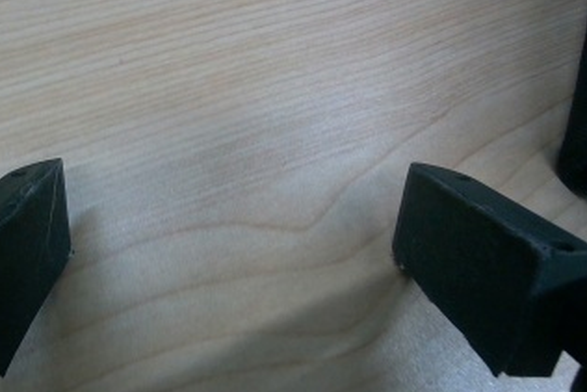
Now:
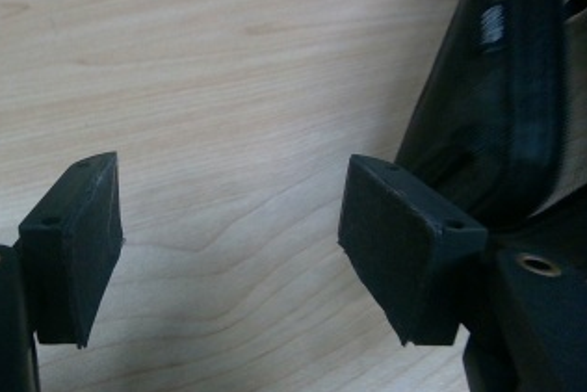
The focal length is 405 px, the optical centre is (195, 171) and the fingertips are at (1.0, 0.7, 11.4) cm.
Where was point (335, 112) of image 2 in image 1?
[464, 21]
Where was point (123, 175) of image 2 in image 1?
[178, 129]
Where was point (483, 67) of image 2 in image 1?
out of view
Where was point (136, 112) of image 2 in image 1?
[188, 38]
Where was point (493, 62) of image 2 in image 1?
out of view
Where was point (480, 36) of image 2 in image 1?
out of view
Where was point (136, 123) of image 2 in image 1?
[190, 53]
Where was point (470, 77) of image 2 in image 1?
out of view
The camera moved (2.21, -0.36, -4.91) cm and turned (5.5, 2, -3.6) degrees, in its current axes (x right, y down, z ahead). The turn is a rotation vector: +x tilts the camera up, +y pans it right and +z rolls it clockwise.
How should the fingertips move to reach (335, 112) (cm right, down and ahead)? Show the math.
Same point in image 1: (464, 21)
Lens distortion: small
Without the rotation = (464, 21) rotated by (-5.5, -2, 3.6) degrees = (444, 82)
Shift in x = 444 - 335 = 109 px
Pixels from centre = 444 - 195 = 249 px
Depth = (focal length × move right - pixels from centre × move ahead) / shift = (405 × 2.21 - 249 × (-4.91)) / 109 = (895.05 - (-1222.59)) / 109 = 2117.64 / 109 = 19.4 cm
Right of the camera = (x - centre x) × depth / focal length = (335 - 195) × 19.4 / 405 = 6.7 cm
Down from the camera = (y - centre y) × depth / focal length = (112 - 171) × 19.4 / 405 = -2.8 cm
From the fingertips = (right, down, depth) - fingertips = (6.7, -2.8, 19.4) - (1.0, 0.7, 11.4) = (5.7, -3.5, 8.0) cm
Between the fingers? no
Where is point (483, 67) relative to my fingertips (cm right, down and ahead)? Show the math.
Same point in image 1: out of view, so can't triangulate
Estimated depth ≈ 12.1 cm
Right of the camera = (x - centre x) × depth / focal length = (483 - 195) × 12.1 / 405 = 8.6 cm
Down from the camera = (y - centre y) × depth / focal length = (67 - 171) × 12.1 / 405 = -3.1 cm
From the fingertips = (right, down, depth) - fingertips = (8.6, -3.1, 12.1) - (1.0, 0.7, 11.4) = (7.6, -3.8, 0.7) cm
Between the fingers? no
